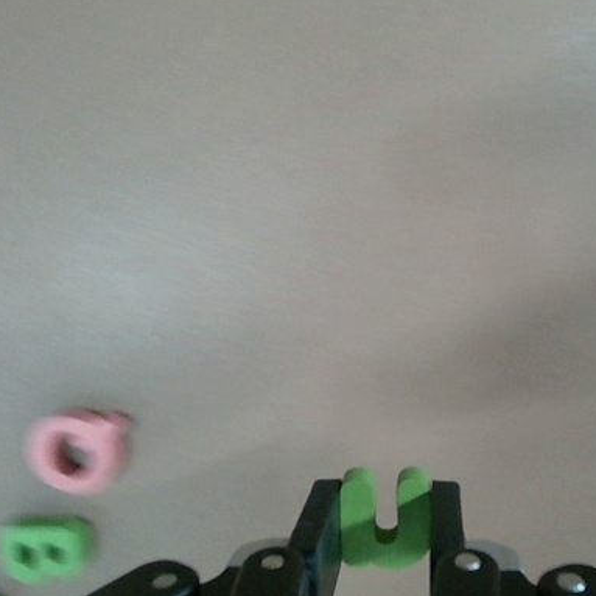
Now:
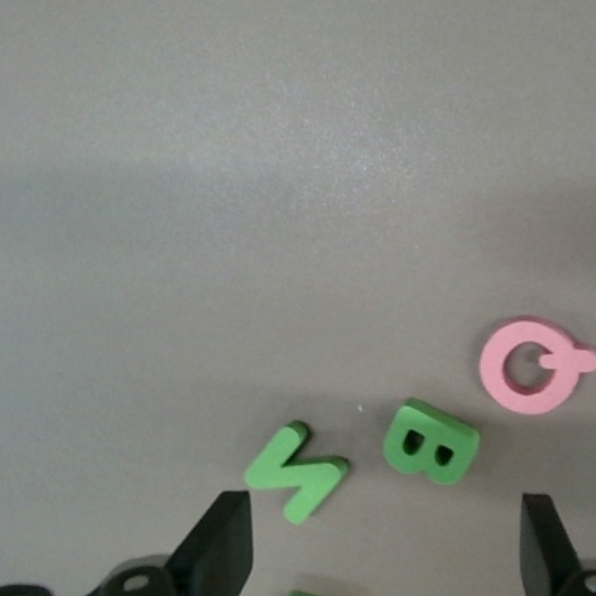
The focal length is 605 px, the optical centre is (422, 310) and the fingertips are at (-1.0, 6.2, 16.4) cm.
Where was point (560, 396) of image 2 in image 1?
[103, 464]
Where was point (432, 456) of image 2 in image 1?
[49, 559]
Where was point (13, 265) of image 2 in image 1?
out of view
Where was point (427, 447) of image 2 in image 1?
[37, 554]
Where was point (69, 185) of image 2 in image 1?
out of view
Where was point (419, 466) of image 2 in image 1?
[41, 572]
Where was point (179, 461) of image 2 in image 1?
out of view
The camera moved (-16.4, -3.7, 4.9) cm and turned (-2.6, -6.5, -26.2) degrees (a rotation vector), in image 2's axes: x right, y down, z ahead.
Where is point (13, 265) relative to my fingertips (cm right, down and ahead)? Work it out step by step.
In image 1: out of view, so can't triangulate
Depth by eye ≈ 24.3 cm
Right of the camera ≈ -16.6 cm
Down from the camera ≈ -1.8 cm
Offset = (right, down, depth) - fingertips = (-16.6, -1.8, 24.3) - (-1.0, 6.2, 16.4) = (-15.6, -8.0, 7.9) cm
Between the fingers? no
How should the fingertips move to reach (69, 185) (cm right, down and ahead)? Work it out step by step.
In image 1: out of view, so can't triangulate
Depth by eye ≈ 23.2 cm
Right of the camera ≈ -13.7 cm
Down from the camera ≈ -4.8 cm
Offset = (right, down, depth) - fingertips = (-13.7, -4.8, 23.2) - (-1.0, 6.2, 16.4) = (-12.7, -11.0, 6.8) cm
Between the fingers? no
